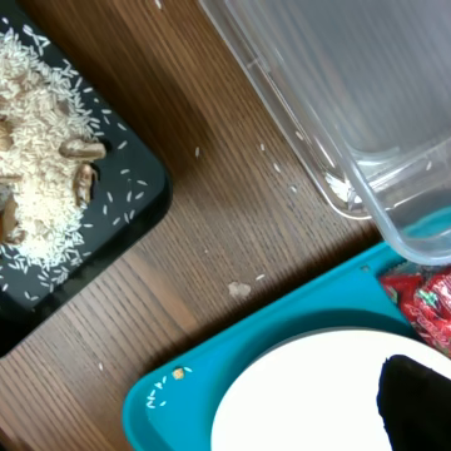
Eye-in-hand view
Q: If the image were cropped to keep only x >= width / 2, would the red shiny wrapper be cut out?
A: No
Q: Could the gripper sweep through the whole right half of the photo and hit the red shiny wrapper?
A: Yes
